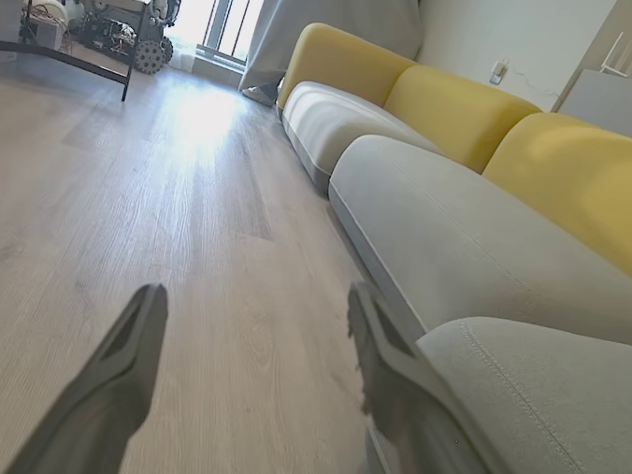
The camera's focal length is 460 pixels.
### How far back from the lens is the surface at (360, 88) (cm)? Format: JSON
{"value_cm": 298.1}

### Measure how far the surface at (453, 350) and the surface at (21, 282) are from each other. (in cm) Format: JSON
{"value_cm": 76.0}

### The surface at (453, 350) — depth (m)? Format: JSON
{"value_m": 0.612}

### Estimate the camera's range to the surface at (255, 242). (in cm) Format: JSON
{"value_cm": 135.3}

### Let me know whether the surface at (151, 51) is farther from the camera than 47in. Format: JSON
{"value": true}

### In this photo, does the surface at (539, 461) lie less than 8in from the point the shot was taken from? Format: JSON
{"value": false}

